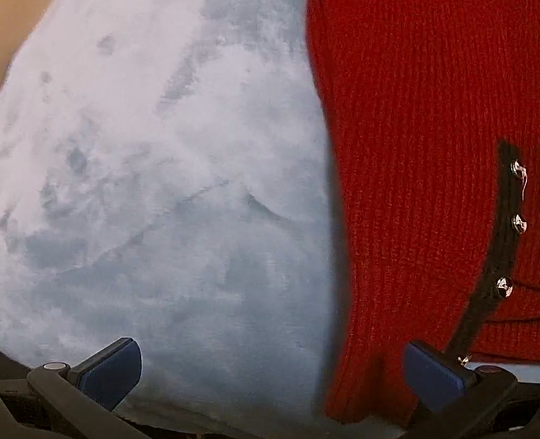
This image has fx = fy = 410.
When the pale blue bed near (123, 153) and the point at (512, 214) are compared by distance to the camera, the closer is the point at (512, 214).
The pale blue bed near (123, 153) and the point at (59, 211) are 6 cm apart.
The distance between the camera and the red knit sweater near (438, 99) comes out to 24 cm.
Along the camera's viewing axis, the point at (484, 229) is 20 cm out.
